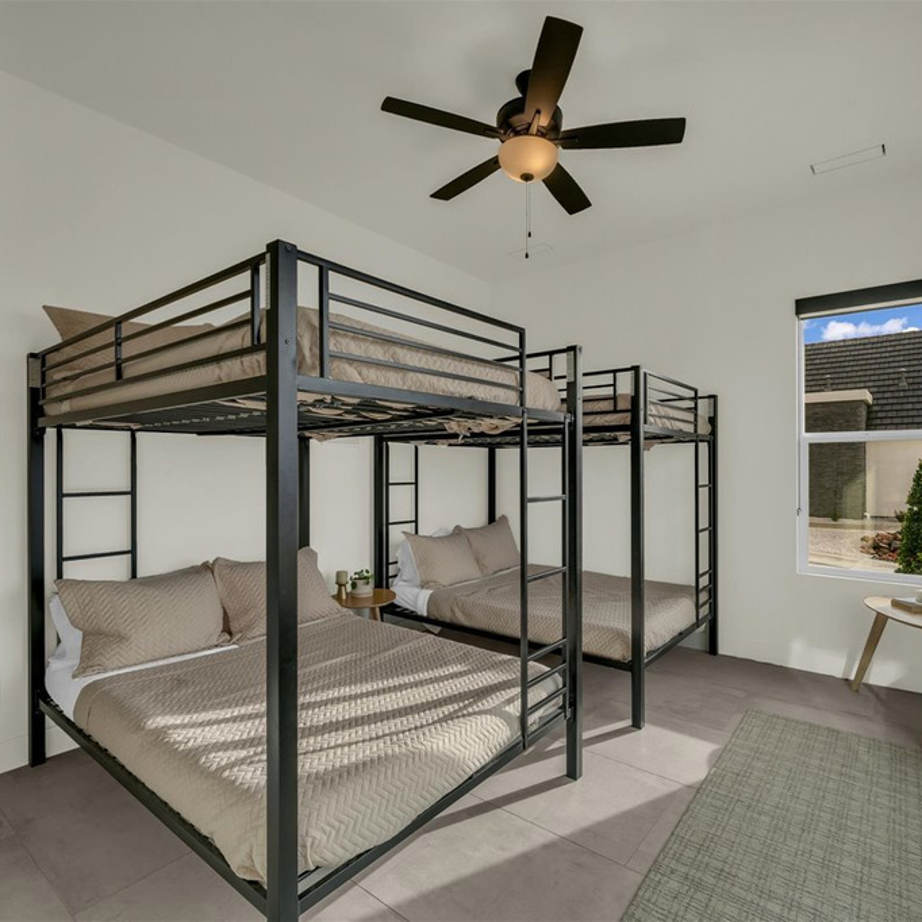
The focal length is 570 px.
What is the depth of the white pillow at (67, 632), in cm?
245.1
